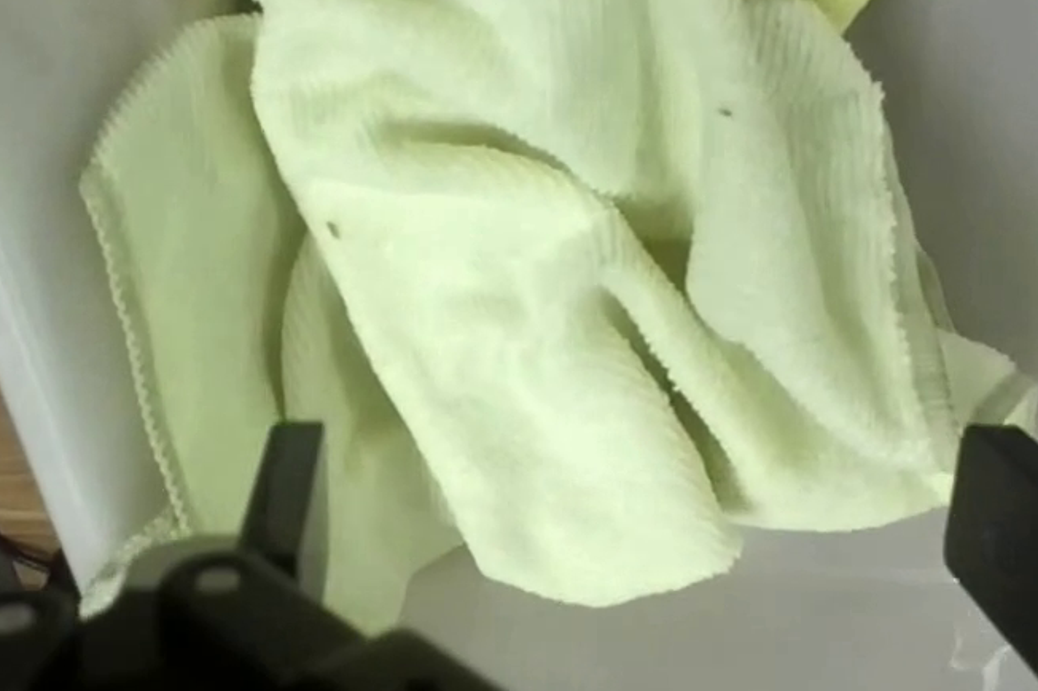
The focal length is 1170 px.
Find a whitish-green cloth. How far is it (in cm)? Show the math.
Pixel: (500, 207)
Edges: (119, 298), (877, 90)
Span in pixels = √((877 - 119)² + (298 - 90)²) = 786 px
True span ≈ 14.7 cm
Distance from the camera = focal length × true span / span in pixels = 1170 × 14.7 / 786 = 21.9 cm
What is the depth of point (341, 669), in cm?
9.3
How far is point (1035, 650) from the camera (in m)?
0.139
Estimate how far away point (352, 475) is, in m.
0.283
